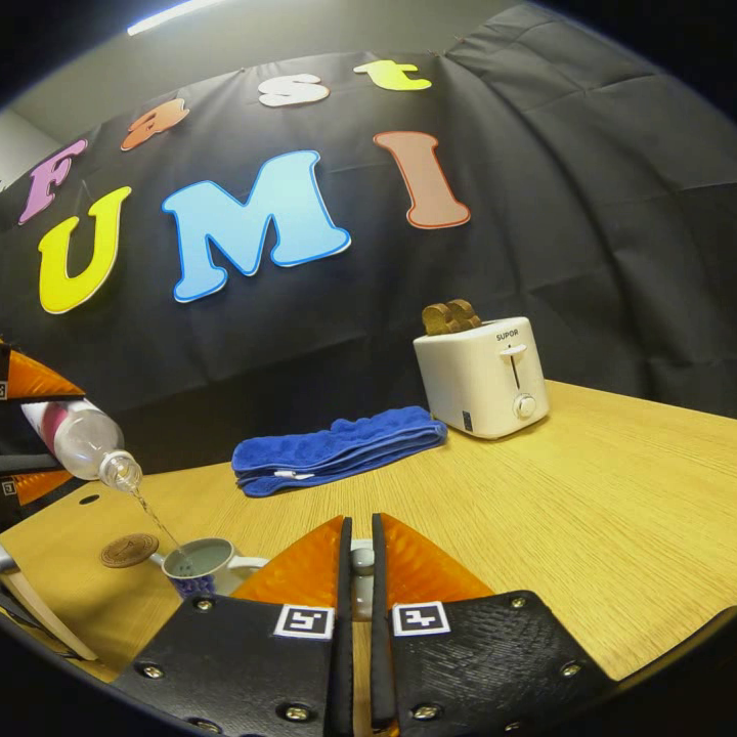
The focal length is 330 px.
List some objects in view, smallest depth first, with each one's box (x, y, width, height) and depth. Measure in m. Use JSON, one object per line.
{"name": "white and blue mug", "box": [151, 537, 117, 63], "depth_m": 0.141}
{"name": "round wooden coaster", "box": [100, 533, 59, 35], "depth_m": 0.258}
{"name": "white toaster", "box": [413, 317, 136, 121], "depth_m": 0.389}
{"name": "blue towel", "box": [231, 406, 215, 90], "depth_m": 0.457}
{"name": "blue letter M", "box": [162, 150, 189, 152], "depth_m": 0.577}
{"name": "brown letter I", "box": [374, 131, 96, 98], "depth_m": 0.618}

